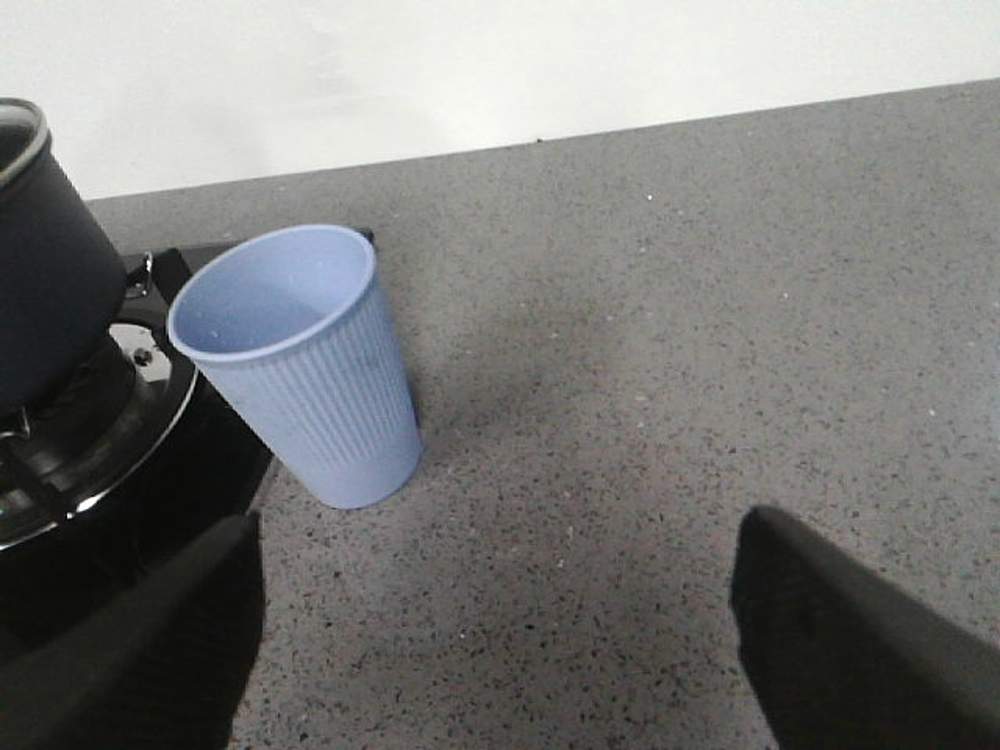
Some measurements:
<question>With sorted(objs, key=lambda o: o.x), would the metal-rimmed lid at 19,116 appear before or after a detection at the image's centre column? Answer in JSON.</question>
<answer>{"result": "before"}</answer>
<question>A curtain is raised over the photo from its bottom edge. Which of the metal-rimmed lid at 19,116 or the light blue ribbed cup at 283,321 gets covered first? Answer in JSON.</question>
<answer>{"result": "the light blue ribbed cup"}</answer>
<question>If someone pokes the right side of the metal-rimmed lid at 19,116 from the camera's perspective, does it slide farther or closer with respect to the light blue ribbed cup at 283,321? Answer in JSON.</question>
<answer>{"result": "farther"}</answer>
<question>Say the light blue ribbed cup at 283,321 is blown rightward. Does it drift toward the edge or the middle of the image? Answer in JSON.</question>
<answer>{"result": "the middle"}</answer>
